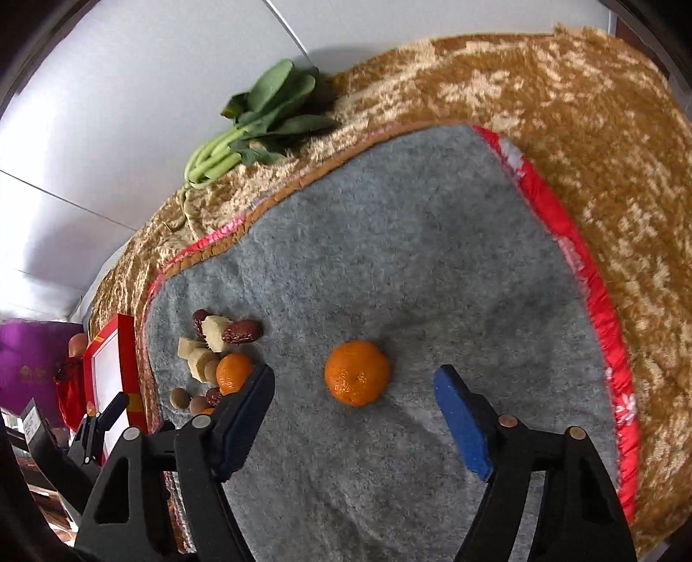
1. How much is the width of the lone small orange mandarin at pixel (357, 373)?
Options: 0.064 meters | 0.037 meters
0.037 meters
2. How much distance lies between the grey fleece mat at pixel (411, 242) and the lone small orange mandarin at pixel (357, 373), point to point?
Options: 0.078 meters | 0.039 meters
0.078 meters
